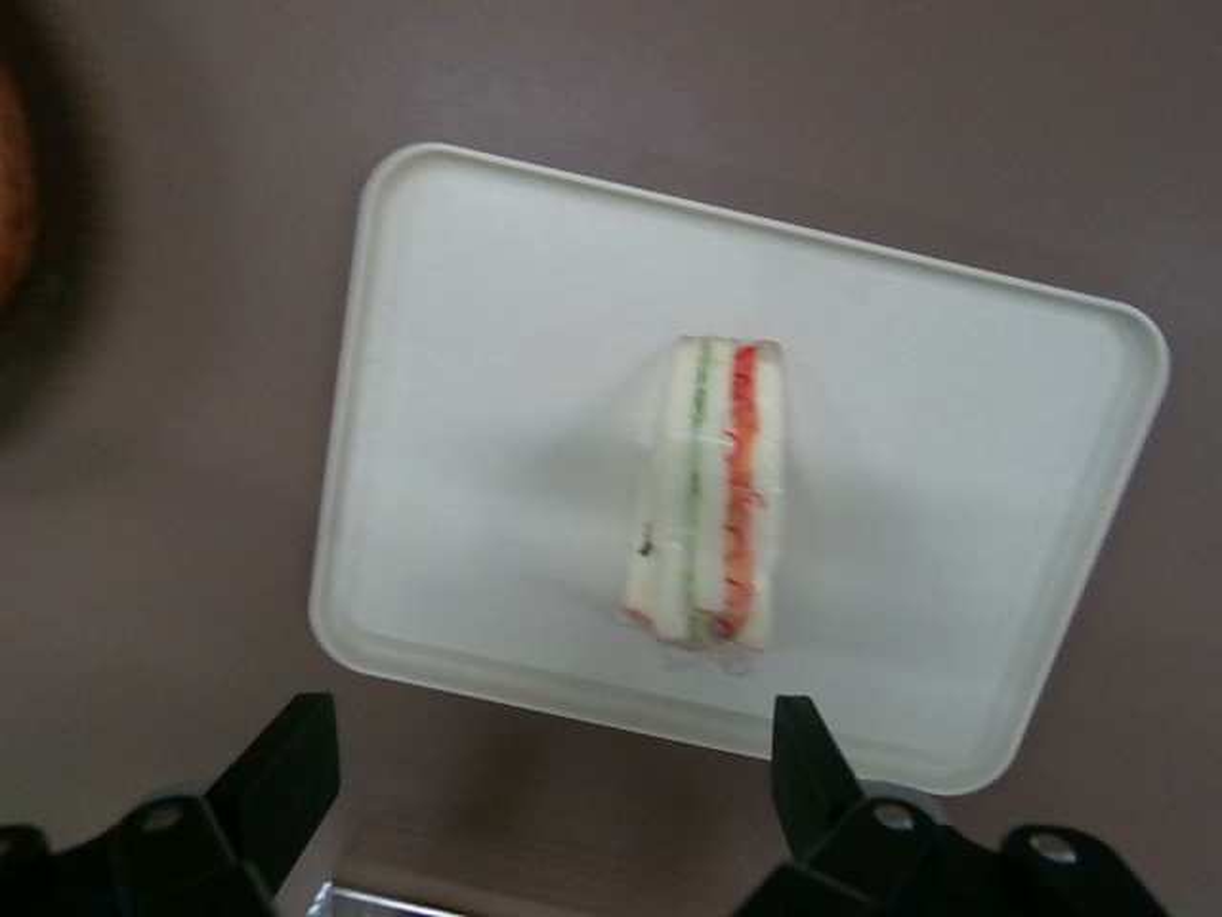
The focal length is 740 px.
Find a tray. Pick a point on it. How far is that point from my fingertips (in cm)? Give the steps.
Where the fingertips would meet: pixel (561, 705), depth ≈ 16.3 cm
Tray: pixel (480, 383), depth ≈ 36.1 cm
Ahead = object depth - fingertip depth = 36.1 - 16.3 = 19.8 cm
Right of the fingertips ≈ -5.4 cm
Down from the fingertips ≈ -9.4 cm
Distance = sqrt(ahead^2 + right^2 + down^2) = sqrt(19.8^2 + (-5.4)^2 + (-9.4)^2) = 22.6 cm
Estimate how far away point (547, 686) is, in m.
0.398
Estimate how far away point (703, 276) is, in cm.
34.5
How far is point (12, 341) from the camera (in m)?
0.363
